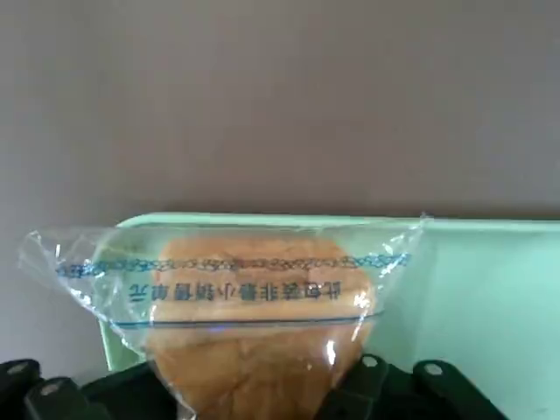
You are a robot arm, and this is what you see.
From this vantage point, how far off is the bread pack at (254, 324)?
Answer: ~117 millimetres
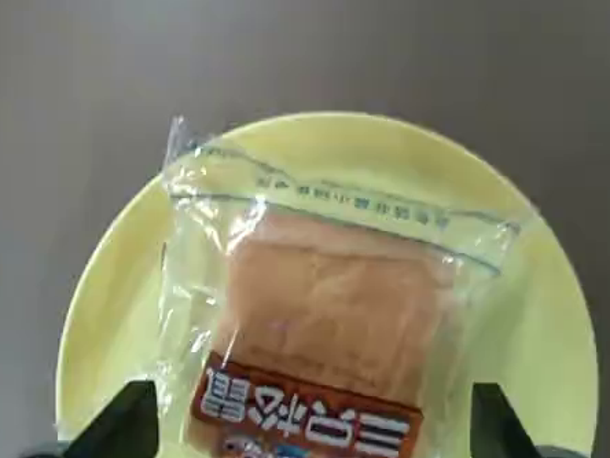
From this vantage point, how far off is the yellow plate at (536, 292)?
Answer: ~194 millimetres
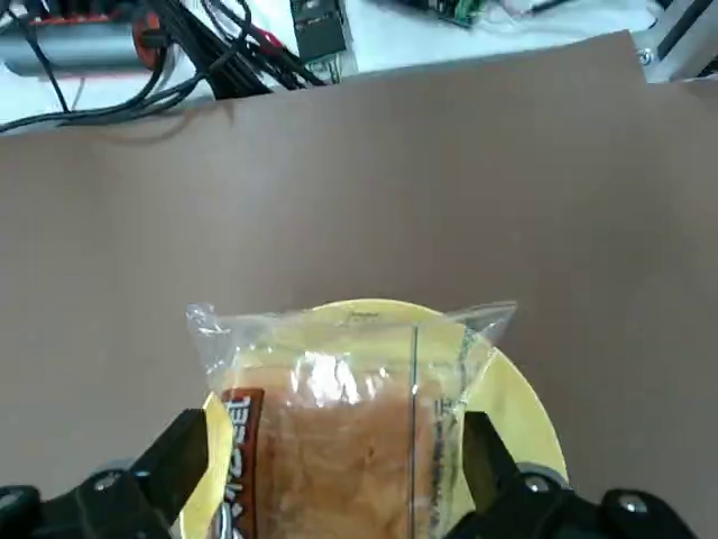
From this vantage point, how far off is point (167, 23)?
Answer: ~267 millimetres
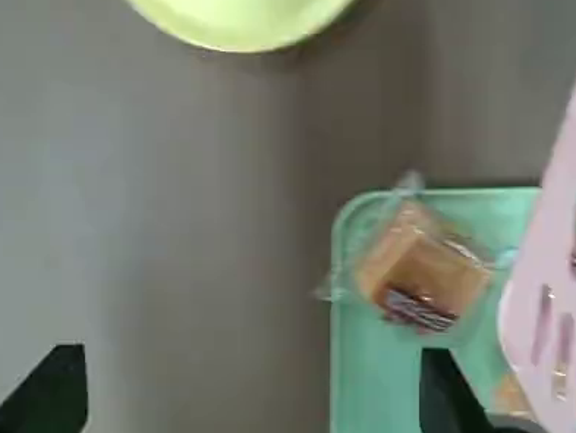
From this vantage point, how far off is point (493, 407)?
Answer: ~490 millimetres
